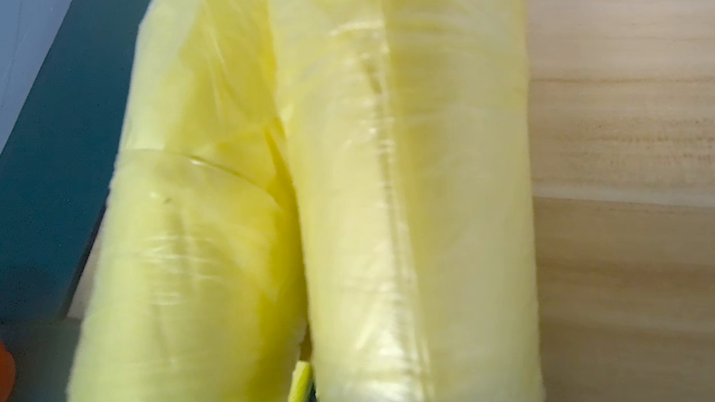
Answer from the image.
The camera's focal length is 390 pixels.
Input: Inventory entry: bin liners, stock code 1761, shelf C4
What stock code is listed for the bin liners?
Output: 1761
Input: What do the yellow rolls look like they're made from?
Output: Thin plastic film
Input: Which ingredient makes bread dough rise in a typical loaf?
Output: Yeast
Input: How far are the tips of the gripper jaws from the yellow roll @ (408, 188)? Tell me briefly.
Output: About 61 mm.
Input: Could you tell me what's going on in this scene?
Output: Two pale yellow rolls of thin, shiny material fill much of the view, seen very close up. Behind them is a light surface with wood grain on the right and a dark bluish-green area on the left. A bit of orange peeks in at the lower left edge.
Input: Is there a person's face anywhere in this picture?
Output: No, there isn't.
